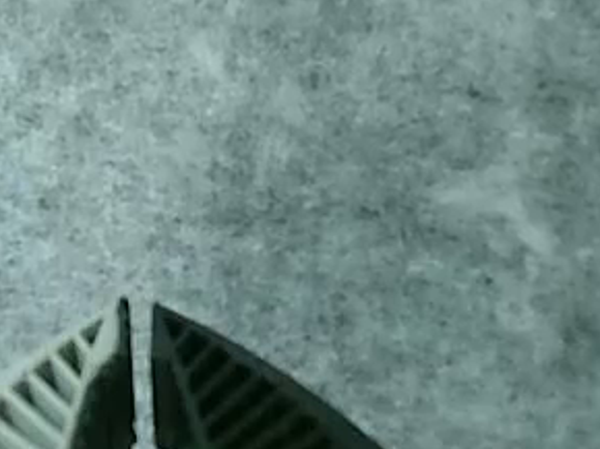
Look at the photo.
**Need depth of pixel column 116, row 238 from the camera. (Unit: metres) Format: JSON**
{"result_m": 0.148}

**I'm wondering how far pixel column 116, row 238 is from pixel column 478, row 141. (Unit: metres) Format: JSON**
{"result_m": 0.059}

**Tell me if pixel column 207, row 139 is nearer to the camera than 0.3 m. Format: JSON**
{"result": true}

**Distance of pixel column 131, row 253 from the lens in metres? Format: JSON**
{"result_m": 0.148}

